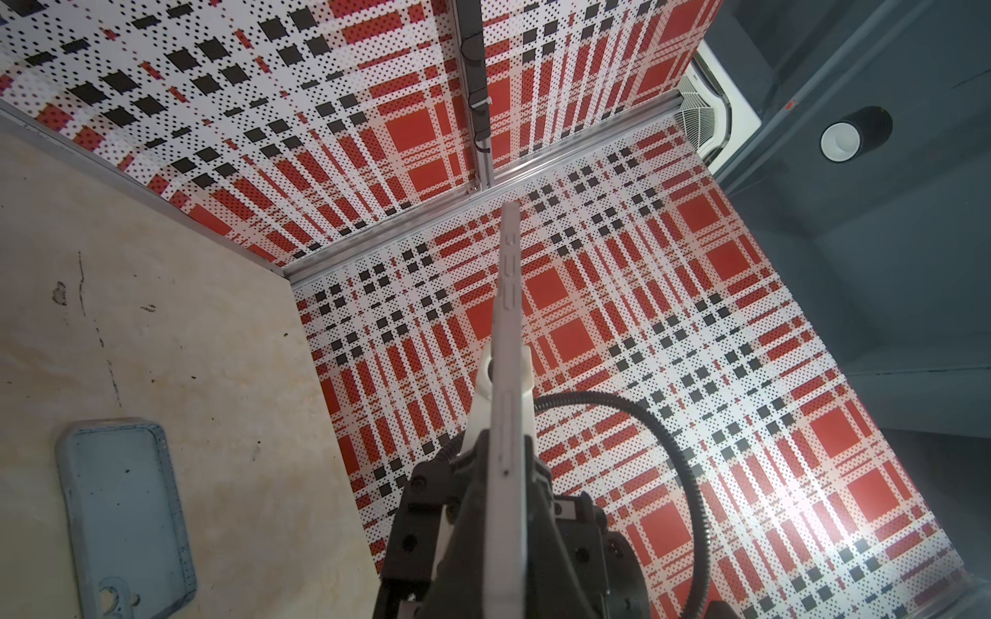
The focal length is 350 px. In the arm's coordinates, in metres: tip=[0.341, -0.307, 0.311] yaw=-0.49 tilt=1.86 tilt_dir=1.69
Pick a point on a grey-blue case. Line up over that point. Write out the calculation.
Grey-blue case: pixel (125, 515)
Where the gripper would land: below the image
Gap right in the image ~ -0.079 m
Gap up in the image ~ 0.199 m
Image right, in the arm's axes = (cos(yaw), sin(yaw)) = (cos(-0.49), sin(-0.49)) = (0.882, -0.471)
Image up, in the arm's axes = (-sin(yaw), cos(yaw)) = (0.471, 0.882)
Move = gap right * image right + gap up * image up = -0.079 * (0.882, -0.471) + 0.199 * (0.471, 0.882) = (0.024, 0.213) m
Goal = tip + move = (0.341, -0.307) + (0.024, 0.213) = (0.365, -0.094) m
Length of the move = sqrt(0.024**2 + 0.213**2) = 0.214 m
Lined up before moving (within 0.02 m)? 0.214 >= 0.02, so no
